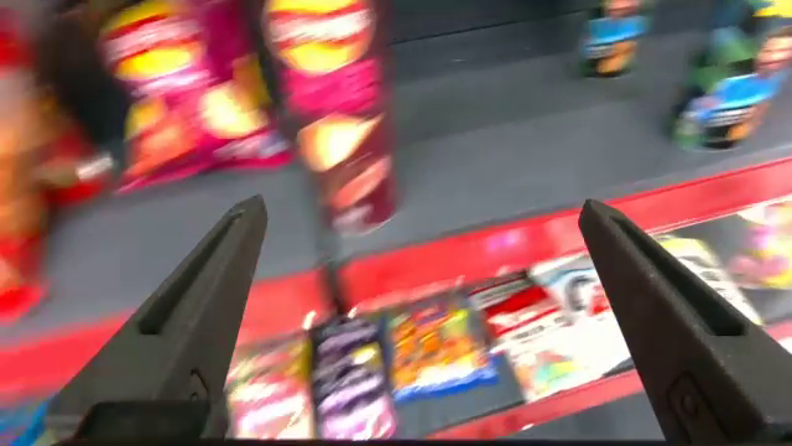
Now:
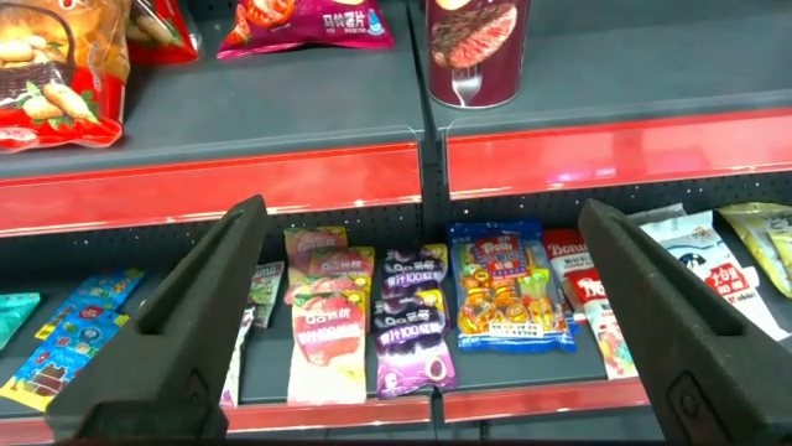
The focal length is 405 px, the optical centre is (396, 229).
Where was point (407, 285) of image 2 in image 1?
[340, 348]
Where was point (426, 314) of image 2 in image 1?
[361, 373]
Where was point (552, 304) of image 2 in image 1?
[472, 342]
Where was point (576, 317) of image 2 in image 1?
[493, 351]
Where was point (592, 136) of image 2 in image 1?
[455, 247]
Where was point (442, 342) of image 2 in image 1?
[380, 398]
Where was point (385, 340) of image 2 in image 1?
[327, 405]
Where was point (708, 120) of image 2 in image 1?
[537, 223]
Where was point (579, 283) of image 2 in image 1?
[495, 317]
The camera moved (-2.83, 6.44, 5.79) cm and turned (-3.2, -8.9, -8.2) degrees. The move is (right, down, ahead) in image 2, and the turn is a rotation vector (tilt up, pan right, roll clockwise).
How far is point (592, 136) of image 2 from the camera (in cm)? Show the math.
Match in image 1: (455, 247)
Lens distortion: small
Corrected for the turn = (455, 247) rotated by (3.2, 8.9, 8.2) degrees = (519, 238)
Parallax in y = 238 - 136 = 102 px
Pixels from centre = 238 - 229 = 9 px
Depth = (focal length * move down - pixels from centre * move ahead) / parallax = (405 * 6.44 - 9 * 5.79) / 102 = (2608.2 - 52.11) / 102 = 2556.09 / 102 = 25.1 cm
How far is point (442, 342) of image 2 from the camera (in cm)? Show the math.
Match in image 1: (380, 398)
Lens distortion: small
Corrected for the turn = (380, 398) rotated by (3.2, 8.9, 8.2) degrees = (421, 373)
Parallax in y = 373 - 342 = 31 px
Pixels from centre = 373 - 229 = 144 px
Depth = (focal length * move down - pixels from centre * move ahead) / parallax = (405 * 6.44 - 144 * 5.79) / 31 = (2608.2 - 833.76) / 31 = 1774.44 / 31 = 57.2 cm
